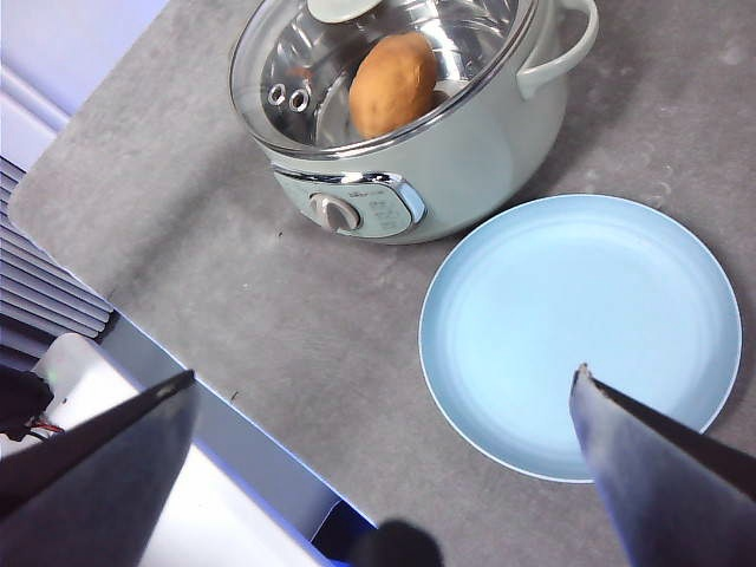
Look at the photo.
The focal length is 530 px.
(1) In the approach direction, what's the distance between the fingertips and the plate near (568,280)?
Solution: 24.2 cm
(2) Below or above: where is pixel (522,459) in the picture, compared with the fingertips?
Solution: below
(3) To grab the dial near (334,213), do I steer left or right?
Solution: left
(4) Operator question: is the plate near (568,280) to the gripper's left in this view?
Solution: nope
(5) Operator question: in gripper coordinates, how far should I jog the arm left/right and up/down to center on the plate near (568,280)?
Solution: right 13.1 cm; down 6.5 cm
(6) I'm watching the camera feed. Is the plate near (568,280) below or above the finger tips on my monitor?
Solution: above
